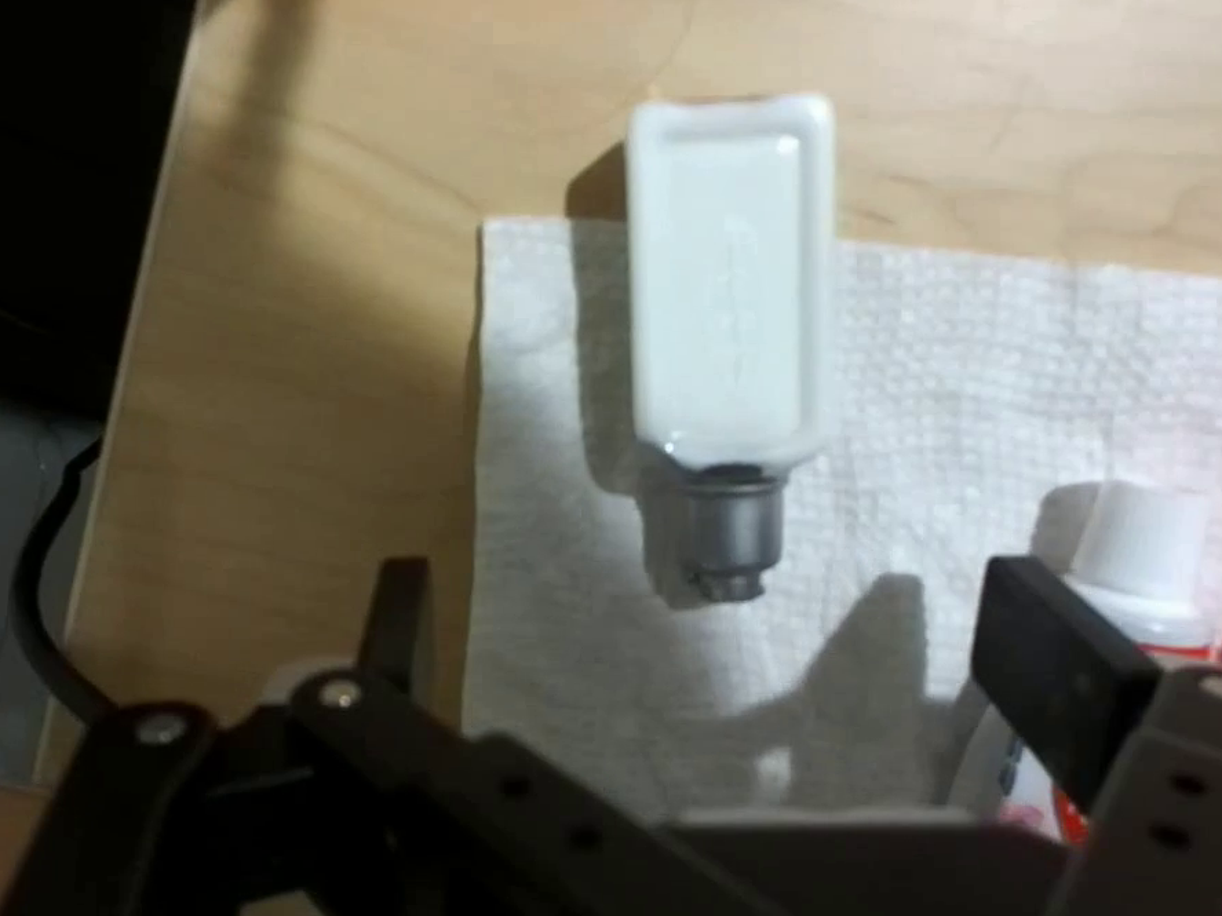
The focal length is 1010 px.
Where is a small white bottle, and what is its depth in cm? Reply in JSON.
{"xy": [732, 284], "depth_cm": 15.5}
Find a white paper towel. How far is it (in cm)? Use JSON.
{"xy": [1013, 358], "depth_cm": 17.4}
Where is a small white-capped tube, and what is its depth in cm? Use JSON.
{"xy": [1144, 553], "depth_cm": 16.3}
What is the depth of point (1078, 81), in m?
0.168
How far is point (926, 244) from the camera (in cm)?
17.4
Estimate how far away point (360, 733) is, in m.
0.108
